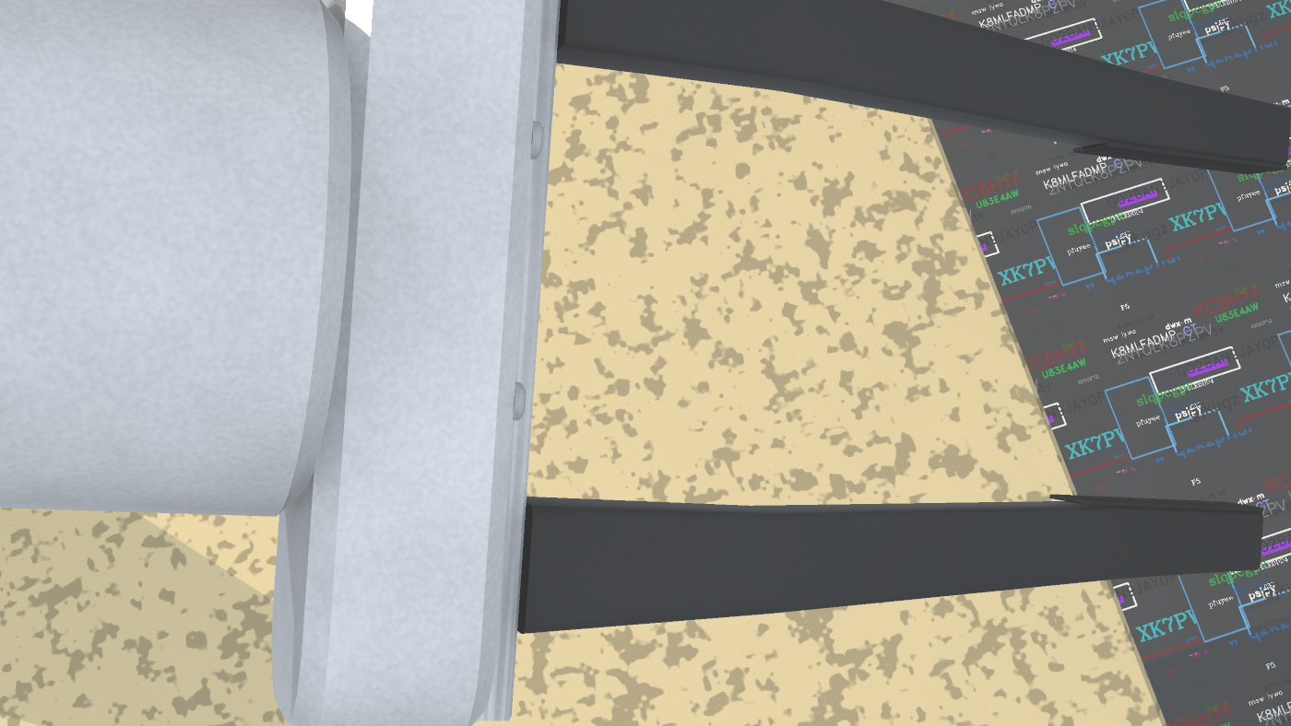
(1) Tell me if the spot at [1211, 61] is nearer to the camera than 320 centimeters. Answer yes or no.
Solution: yes
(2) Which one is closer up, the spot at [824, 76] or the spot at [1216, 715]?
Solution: the spot at [824, 76]
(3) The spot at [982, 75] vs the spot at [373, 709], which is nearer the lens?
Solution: the spot at [373, 709]
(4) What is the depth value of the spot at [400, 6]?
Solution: 19.6 centimeters
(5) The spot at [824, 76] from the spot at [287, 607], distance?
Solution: 10.6 centimeters
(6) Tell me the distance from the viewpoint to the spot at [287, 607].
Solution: 21.3 centimeters
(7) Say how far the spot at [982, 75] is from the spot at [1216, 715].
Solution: 114.6 centimeters
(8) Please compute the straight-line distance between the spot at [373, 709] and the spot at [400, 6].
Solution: 8.7 centimeters
